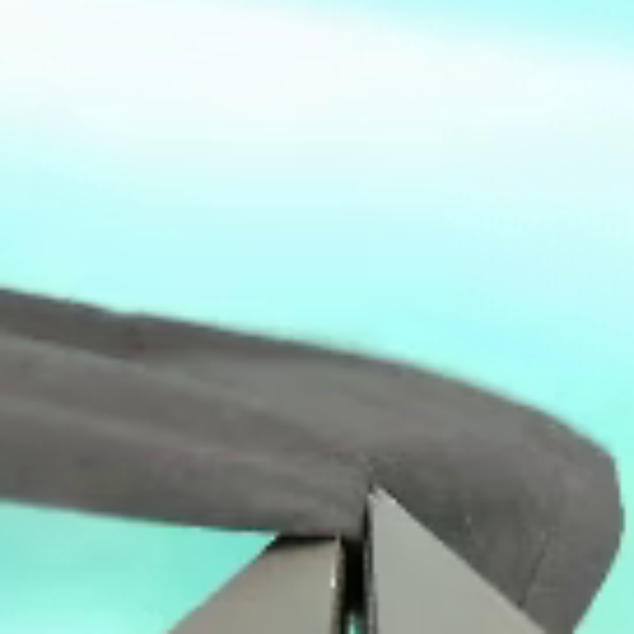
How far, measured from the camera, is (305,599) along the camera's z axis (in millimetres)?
125

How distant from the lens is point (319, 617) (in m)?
0.119

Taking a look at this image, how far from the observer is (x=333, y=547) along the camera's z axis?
14.3 cm

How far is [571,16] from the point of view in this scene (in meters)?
0.724

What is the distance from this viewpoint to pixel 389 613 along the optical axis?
12.3cm

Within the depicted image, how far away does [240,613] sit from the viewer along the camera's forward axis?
0.120 m

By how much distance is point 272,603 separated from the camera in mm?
123

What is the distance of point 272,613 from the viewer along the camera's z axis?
0.120m
